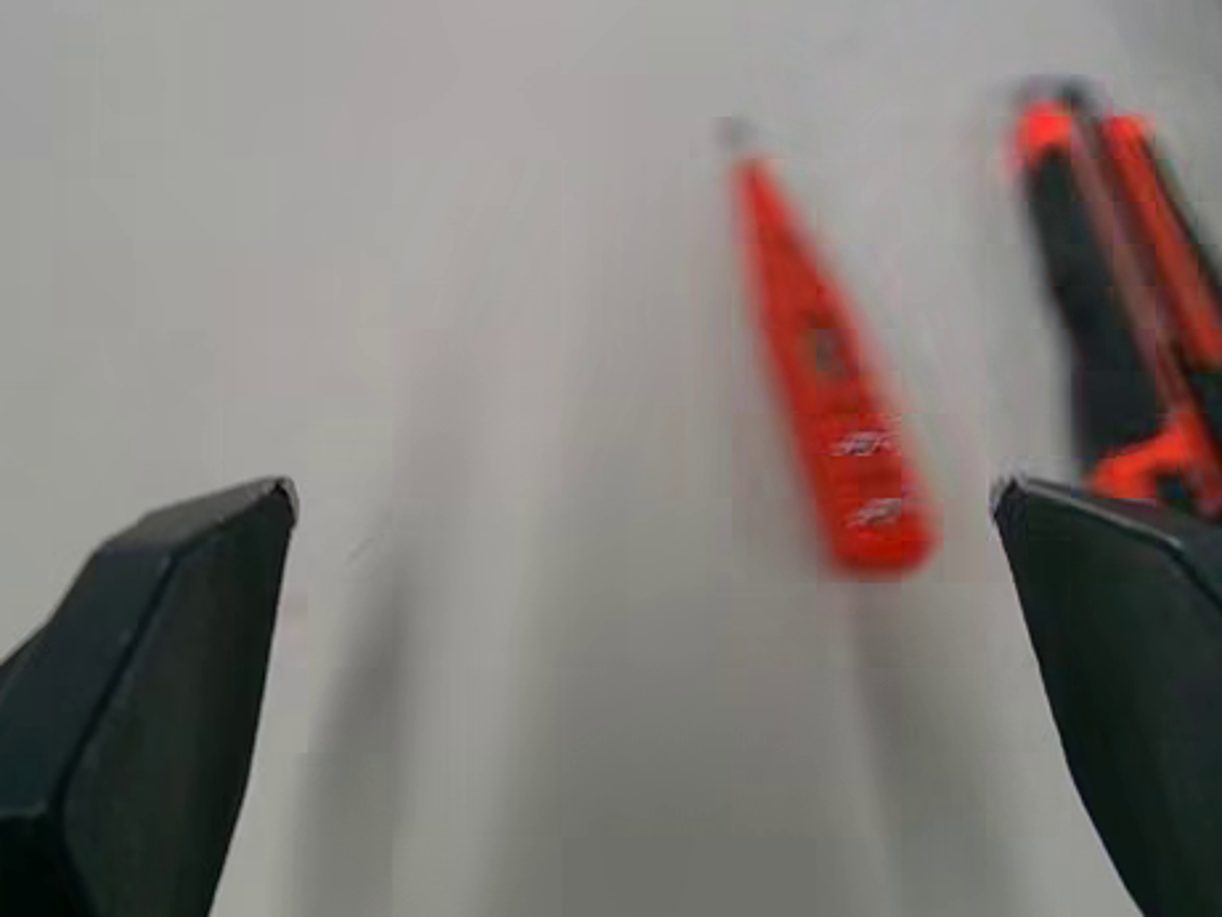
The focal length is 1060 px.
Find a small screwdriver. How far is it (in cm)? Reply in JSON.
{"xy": [828, 388], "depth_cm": 18.8}
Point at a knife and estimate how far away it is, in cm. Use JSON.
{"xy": [1172, 337], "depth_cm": 19.7}
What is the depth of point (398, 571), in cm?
16.7
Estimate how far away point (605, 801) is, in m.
0.149
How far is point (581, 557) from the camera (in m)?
0.171
